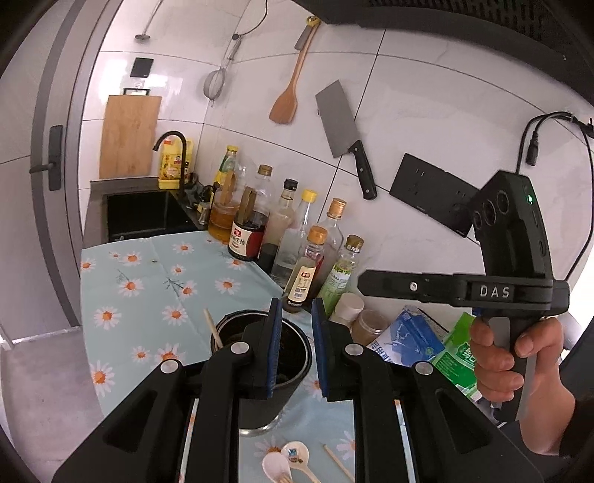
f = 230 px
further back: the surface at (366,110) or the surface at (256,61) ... the surface at (256,61)
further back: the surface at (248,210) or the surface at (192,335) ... the surface at (248,210)
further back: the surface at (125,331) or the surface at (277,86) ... the surface at (277,86)
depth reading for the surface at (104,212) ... 58.5 centimetres
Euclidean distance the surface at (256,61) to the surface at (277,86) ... 20.6 centimetres
